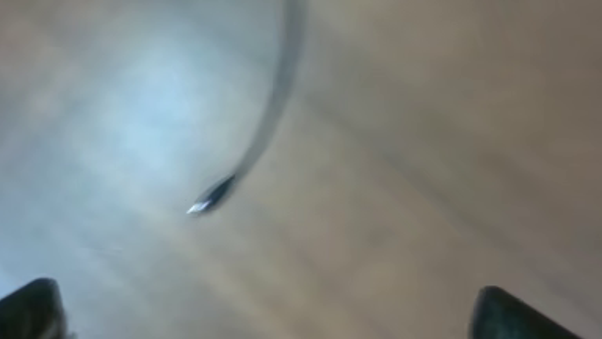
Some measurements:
viewer distance to the spot at pixel x=361, y=196 (cm): 32.6
the spot at pixel x=449, y=176 → the spot at pixel x=3, y=107 length (cm): 29.2
the spot at pixel x=449, y=176 depth from viewpoint (cm): 33.0
depth to the spot at pixel x=5, y=200 (cm): 31.4
